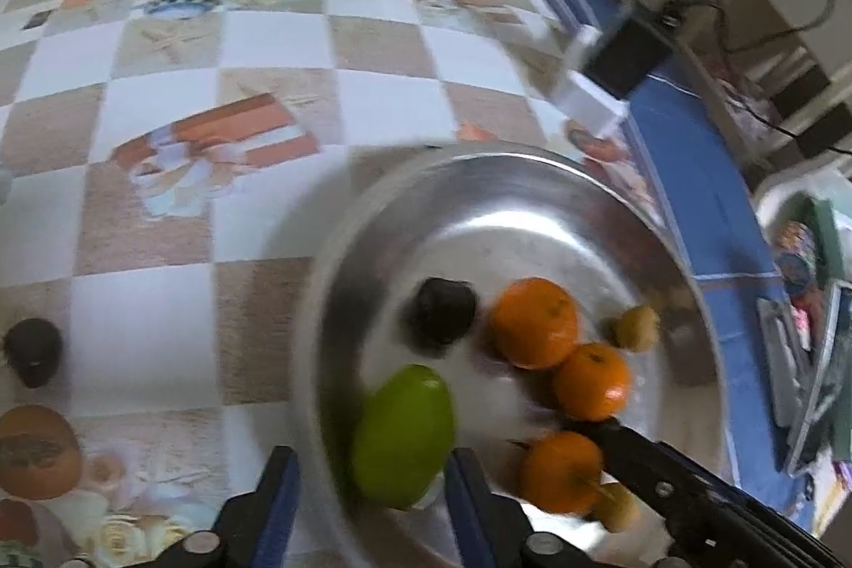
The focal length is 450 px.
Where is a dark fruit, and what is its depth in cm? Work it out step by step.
Position in the image: (442, 309)
Opposite edges: (407, 309), (473, 321)
Size in pixels = sqrt((473 - 407)^2 + (321 - 309)^2) = 67 px
Actual size: about 2.8 cm
Distance from the camera = focal length * actual size / size in pixels = 450 * 2.8 / 67 = 18.8 cm
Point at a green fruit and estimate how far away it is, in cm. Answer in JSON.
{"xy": [402, 444], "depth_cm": 14.7}
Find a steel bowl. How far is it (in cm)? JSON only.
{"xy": [487, 217], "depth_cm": 20.9}
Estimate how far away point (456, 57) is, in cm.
24.8
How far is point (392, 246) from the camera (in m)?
0.19
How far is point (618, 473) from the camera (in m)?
0.14
